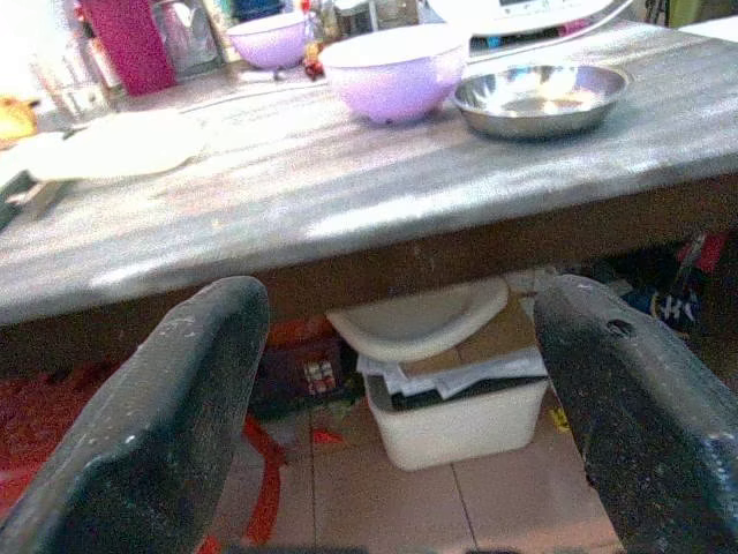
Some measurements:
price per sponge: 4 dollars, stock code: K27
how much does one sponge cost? 4 dollars
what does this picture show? a gripper's view of a cluttered grey counter with bowls and a metal dish on top and things stored underneath.
Tell me the distance from the camera to the white bin at pixel x=456, y=421. I need it in cm. Tell me briefly. 85.3 cm or so.
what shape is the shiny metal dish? round and shallow
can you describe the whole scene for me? a gripper with two dark fingers is pointed at a grey, streaky countertop holding purple bowls, a shallow metal dish and some other kitchen clutter. under the counter there's a white tub with papers on top, along with some red items and other stuff on a tiled floor. the image is grainy and quite overexposed in places.
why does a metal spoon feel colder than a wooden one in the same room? metal conducts heat away from your hand faster than wood does.
